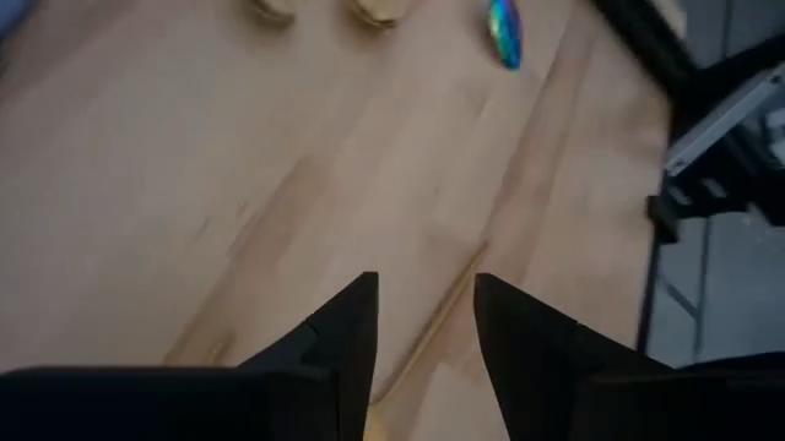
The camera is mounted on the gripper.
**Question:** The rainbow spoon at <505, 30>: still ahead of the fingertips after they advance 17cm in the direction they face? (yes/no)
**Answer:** yes

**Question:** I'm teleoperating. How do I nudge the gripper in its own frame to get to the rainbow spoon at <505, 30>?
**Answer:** 8.2cm to the right, 9.6cm up, 27.0cm forward

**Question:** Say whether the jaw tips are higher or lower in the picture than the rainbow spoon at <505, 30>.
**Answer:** lower

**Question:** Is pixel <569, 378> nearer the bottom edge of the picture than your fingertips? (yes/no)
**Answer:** yes

